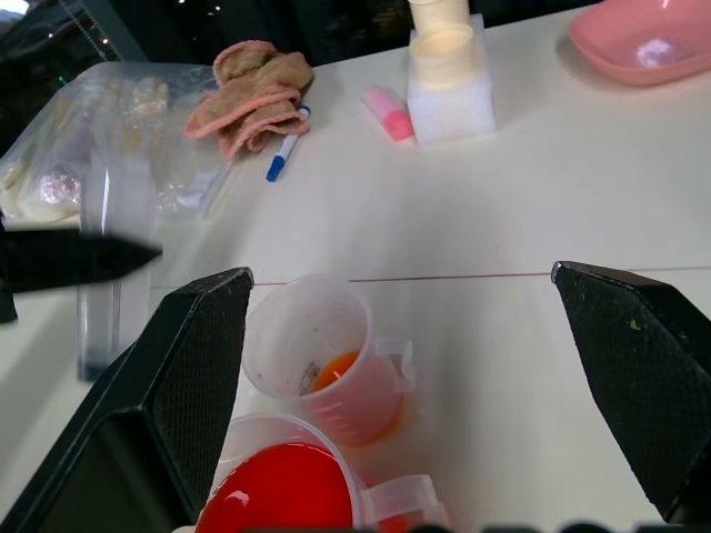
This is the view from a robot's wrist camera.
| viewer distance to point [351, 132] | 49 cm |
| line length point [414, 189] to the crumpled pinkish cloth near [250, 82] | 27 cm |
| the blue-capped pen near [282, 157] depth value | 49 cm |
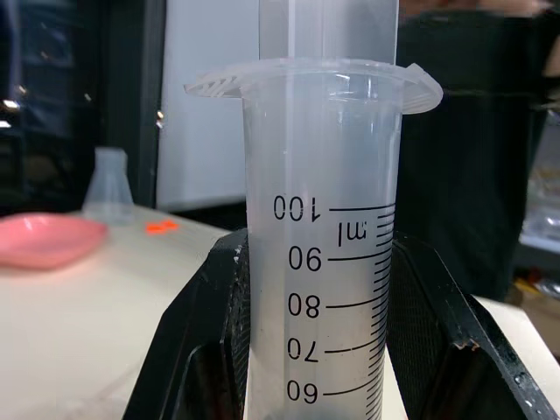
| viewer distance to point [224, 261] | 8 cm |
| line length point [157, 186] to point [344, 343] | 106 cm |
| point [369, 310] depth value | 8 cm |
